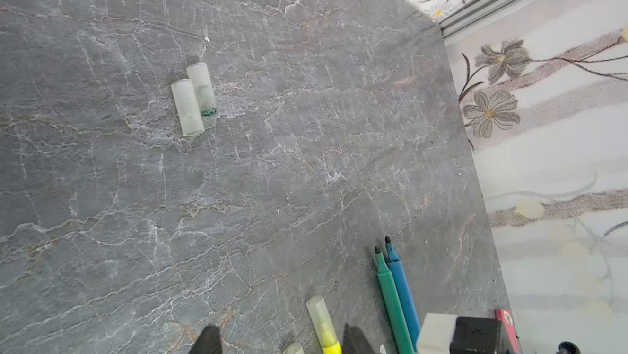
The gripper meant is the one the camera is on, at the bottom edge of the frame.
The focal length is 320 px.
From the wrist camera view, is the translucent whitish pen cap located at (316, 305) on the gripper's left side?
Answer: No.
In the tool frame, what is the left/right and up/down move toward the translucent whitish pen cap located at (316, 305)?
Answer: Right: 3.0 cm / down: 13.5 cm.
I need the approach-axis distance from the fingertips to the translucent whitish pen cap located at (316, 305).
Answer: ~12.6 cm.
